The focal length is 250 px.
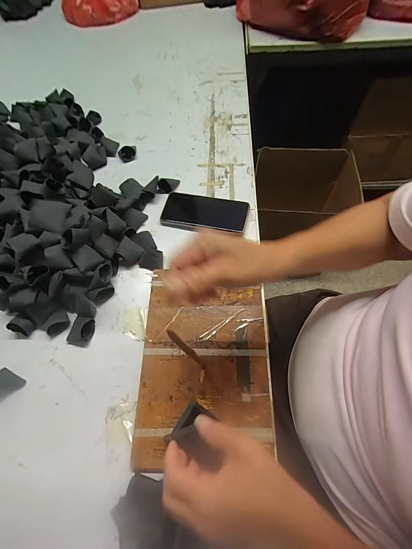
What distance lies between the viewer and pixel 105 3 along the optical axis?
2.792 ft

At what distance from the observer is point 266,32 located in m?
0.669

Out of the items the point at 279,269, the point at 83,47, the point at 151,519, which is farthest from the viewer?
the point at 83,47

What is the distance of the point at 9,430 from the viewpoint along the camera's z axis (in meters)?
0.339

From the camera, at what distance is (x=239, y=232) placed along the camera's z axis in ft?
1.480

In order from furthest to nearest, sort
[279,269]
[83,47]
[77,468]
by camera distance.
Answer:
1. [83,47]
2. [77,468]
3. [279,269]

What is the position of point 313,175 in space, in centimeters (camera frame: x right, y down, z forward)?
(46.3, -43.0, 108.0)

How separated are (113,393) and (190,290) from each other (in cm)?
23.8

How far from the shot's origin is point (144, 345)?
36.9cm

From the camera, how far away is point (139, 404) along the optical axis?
1.099 feet

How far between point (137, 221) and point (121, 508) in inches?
16.70

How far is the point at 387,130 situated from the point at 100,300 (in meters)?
1.169

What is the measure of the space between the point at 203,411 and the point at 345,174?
3.771 feet

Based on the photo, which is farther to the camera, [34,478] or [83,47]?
[83,47]

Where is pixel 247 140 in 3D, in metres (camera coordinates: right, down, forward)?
(0.095, -0.305, 0.567)

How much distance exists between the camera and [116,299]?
417 millimetres

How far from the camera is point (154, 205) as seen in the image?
1.663 ft

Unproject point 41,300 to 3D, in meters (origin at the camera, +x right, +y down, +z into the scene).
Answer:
(-0.253, 0.040, 0.386)

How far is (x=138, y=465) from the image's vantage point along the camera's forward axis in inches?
12.07

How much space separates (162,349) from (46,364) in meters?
0.178

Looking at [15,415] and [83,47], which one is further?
[83,47]

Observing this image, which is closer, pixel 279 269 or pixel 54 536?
pixel 279 269

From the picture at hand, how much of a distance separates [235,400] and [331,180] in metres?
1.105
